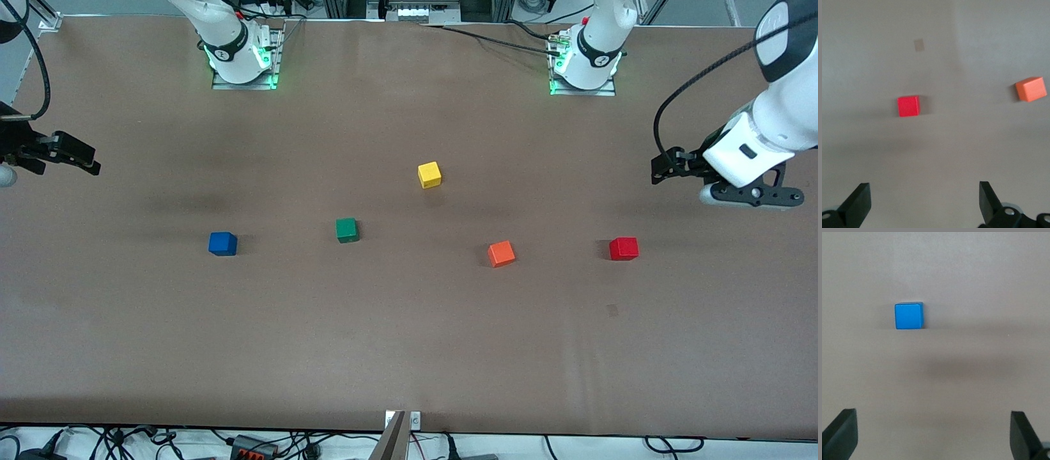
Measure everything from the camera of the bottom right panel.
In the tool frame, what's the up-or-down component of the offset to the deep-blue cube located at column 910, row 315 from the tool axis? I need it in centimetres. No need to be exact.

3 cm up

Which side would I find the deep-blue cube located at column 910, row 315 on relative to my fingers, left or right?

left

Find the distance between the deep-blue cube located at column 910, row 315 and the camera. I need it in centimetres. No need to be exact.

51 cm

